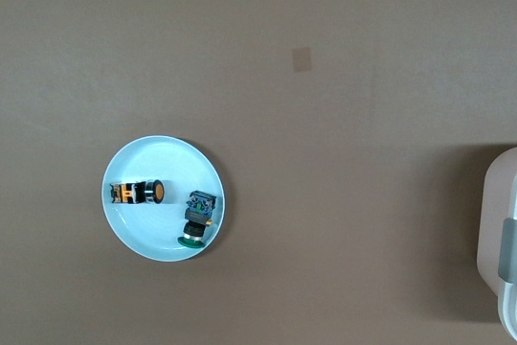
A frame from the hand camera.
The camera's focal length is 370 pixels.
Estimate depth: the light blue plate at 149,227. 22.1in.
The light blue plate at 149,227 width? 7.3in.
